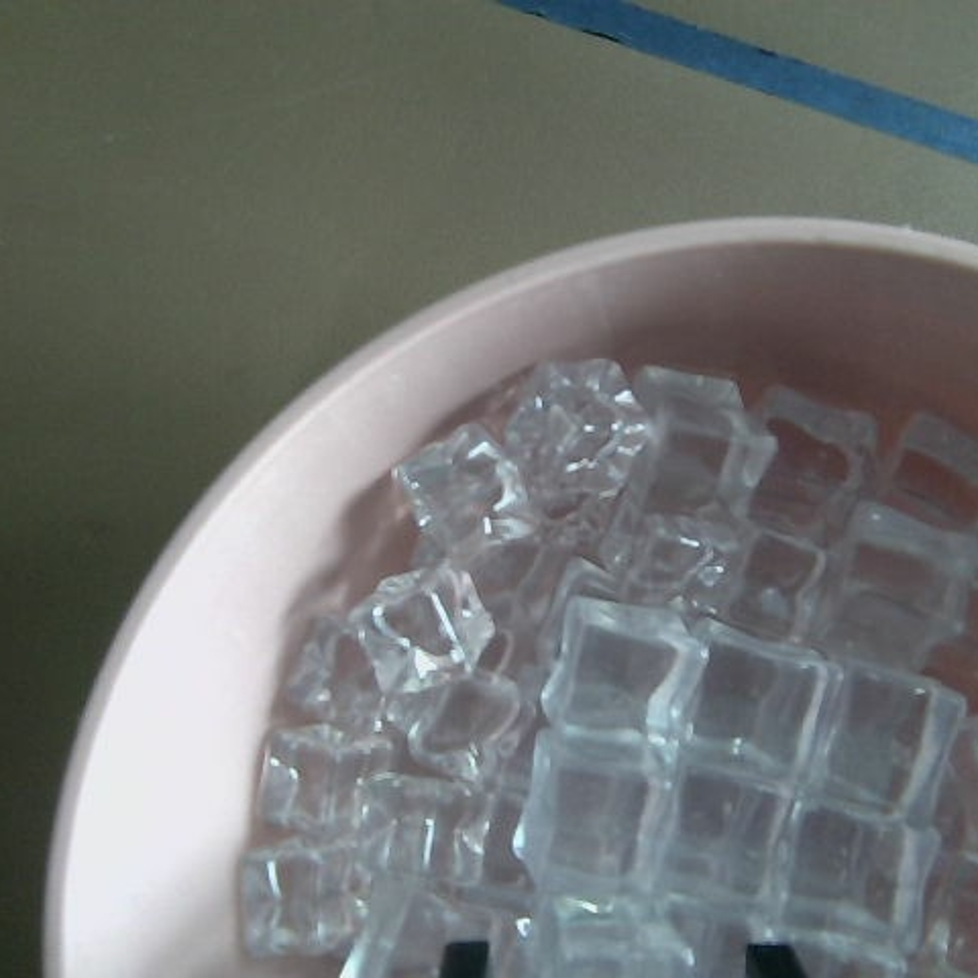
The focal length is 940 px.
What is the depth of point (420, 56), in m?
0.226
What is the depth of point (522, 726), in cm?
17.5
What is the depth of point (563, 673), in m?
0.171
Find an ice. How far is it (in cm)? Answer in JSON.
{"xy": [956, 483], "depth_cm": 18.0}
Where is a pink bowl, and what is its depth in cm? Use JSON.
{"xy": [889, 320], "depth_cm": 15.1}
